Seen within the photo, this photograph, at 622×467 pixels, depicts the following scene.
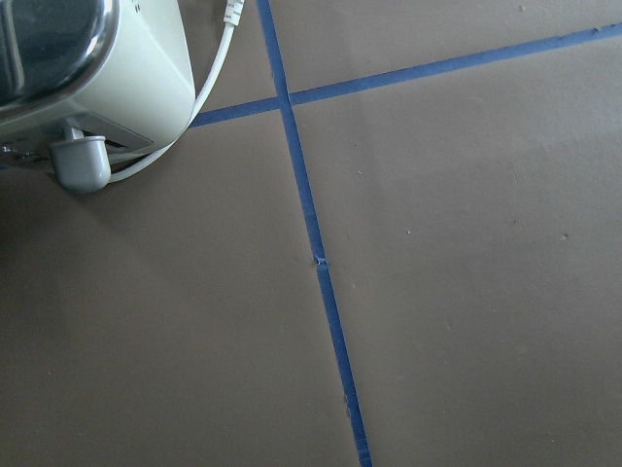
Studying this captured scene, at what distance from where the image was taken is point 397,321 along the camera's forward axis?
0.377 m

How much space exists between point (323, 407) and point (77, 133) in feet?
0.908

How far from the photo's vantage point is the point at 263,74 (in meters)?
0.362

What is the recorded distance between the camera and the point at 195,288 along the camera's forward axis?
0.369 meters

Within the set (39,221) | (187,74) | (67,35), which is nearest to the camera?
(67,35)

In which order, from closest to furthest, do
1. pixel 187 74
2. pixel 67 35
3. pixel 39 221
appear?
pixel 67 35 → pixel 187 74 → pixel 39 221

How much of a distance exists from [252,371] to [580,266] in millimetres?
289

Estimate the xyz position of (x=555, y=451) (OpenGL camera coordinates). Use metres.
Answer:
(0.210, -0.185, -0.386)

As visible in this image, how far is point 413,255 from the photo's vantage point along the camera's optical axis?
1.228 ft

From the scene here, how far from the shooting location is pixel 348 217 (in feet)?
1.217

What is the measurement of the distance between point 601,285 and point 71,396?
0.451 meters

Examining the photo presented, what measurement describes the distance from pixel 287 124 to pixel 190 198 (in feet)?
0.323

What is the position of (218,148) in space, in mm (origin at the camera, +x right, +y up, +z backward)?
(-75, 71, -364)

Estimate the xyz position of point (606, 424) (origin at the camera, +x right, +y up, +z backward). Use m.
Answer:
(0.255, -0.162, -0.387)

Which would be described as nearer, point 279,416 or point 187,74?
point 187,74

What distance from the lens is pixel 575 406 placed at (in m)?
0.385

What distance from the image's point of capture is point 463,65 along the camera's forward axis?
14.47 inches

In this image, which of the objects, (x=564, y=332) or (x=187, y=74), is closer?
(x=187, y=74)

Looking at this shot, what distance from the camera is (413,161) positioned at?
37.0 cm

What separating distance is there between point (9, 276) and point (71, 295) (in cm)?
5.2

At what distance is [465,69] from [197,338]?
30.9cm

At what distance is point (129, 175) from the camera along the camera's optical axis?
1.175 ft
